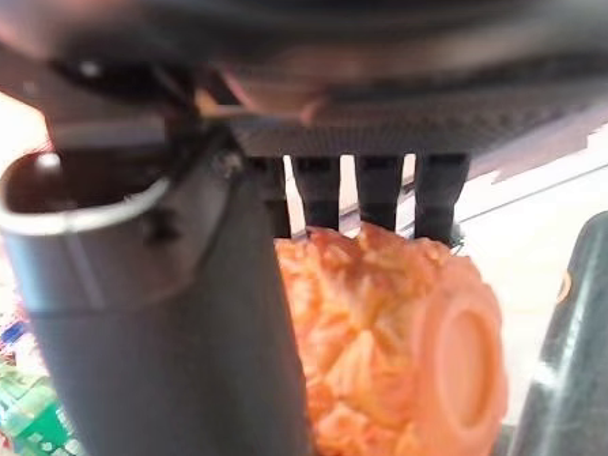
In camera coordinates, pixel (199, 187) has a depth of 5 centimeters.
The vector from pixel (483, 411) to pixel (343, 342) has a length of 4 centimeters.
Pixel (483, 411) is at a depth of 9 centimeters.
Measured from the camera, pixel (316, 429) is 8 centimeters away.
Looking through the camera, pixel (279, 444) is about 6 centimeters away.
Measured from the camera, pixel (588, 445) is 11 centimeters away.
